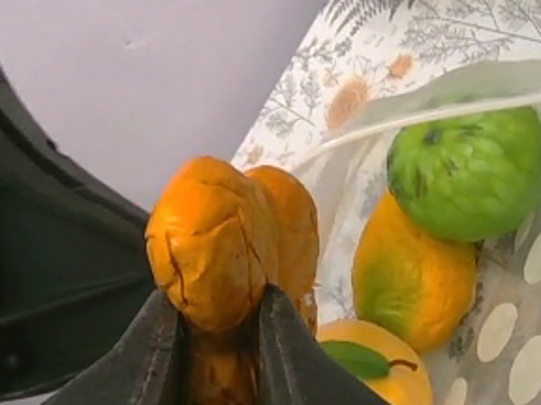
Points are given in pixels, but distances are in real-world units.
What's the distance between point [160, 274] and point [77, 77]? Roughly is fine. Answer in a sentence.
Going straight from point [160, 274] to point [77, 77] covers 56 cm.

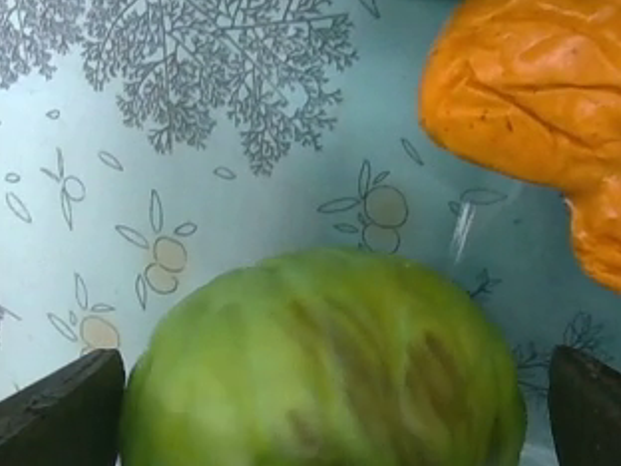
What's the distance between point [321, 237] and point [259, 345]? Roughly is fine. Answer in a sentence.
Going straight from point [321, 237] to point [259, 345] covers 6 cm.

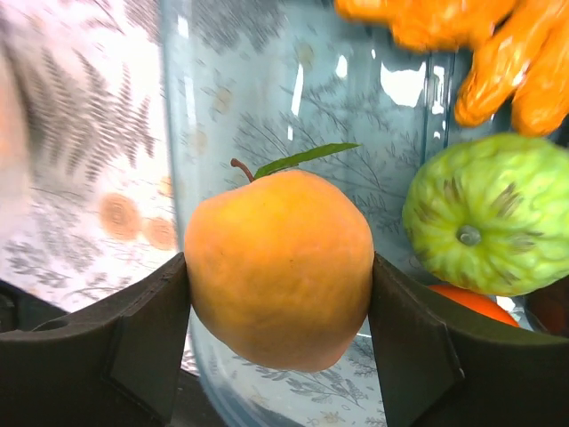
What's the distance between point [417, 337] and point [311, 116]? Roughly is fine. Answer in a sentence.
Going straight from point [417, 337] to point [311, 116] covers 16 cm.

